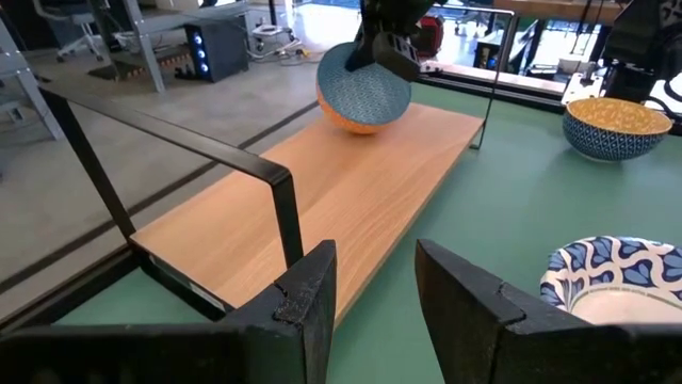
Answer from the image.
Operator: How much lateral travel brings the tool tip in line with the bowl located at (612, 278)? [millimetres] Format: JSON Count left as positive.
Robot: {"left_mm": -224}
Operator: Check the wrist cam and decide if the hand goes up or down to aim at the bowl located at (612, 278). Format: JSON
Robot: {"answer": "down"}
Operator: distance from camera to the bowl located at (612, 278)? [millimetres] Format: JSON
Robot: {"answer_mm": 299}
